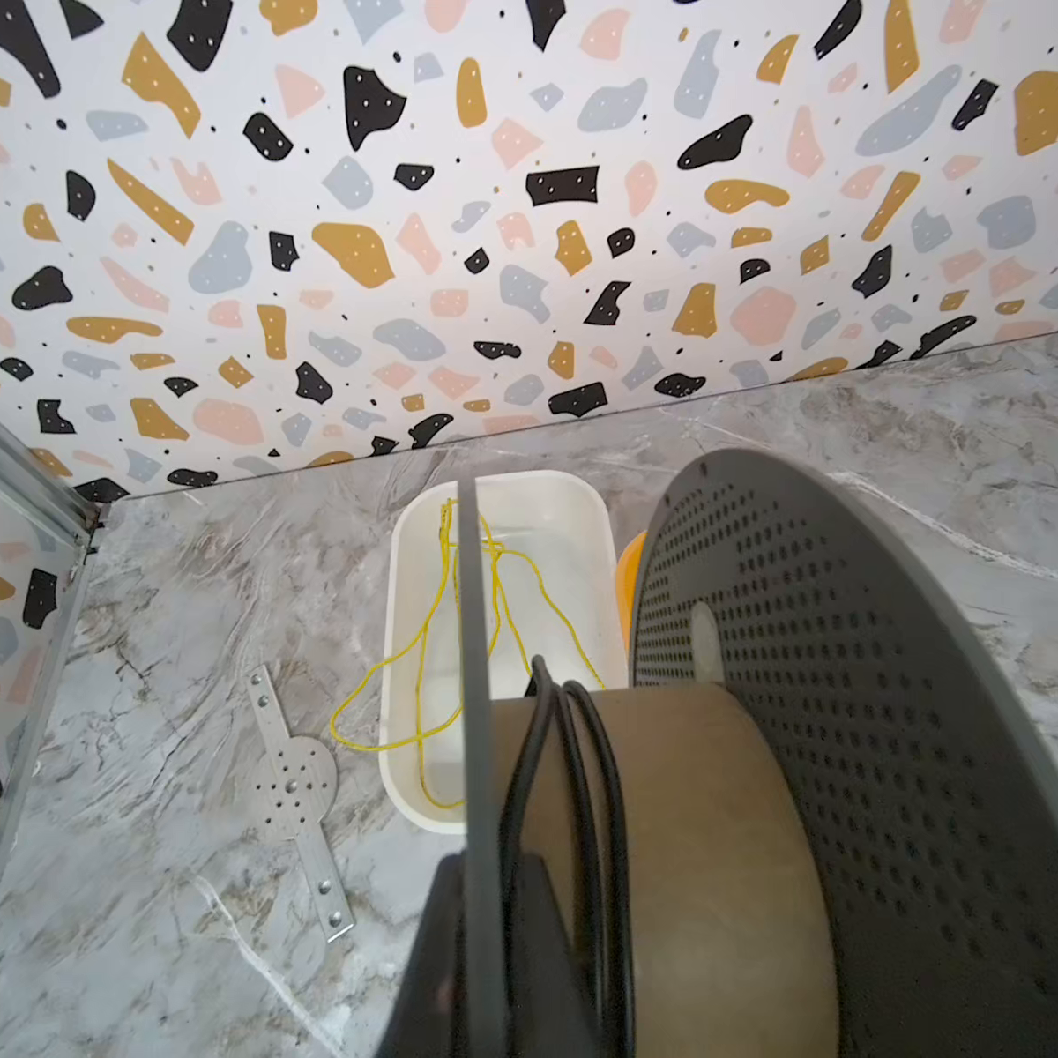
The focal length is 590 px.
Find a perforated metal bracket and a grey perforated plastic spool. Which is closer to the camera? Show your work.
Perforated metal bracket: pixel (295, 784), depth ≈ 43.2 cm
Grey perforated plastic spool: pixel (983, 938), depth ≈ 7.3 cm
Comparison: 7.3 < 43.2
Closer: grey perforated plastic spool
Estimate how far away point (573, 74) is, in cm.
37.4
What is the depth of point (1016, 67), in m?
0.397
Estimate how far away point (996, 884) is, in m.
0.071
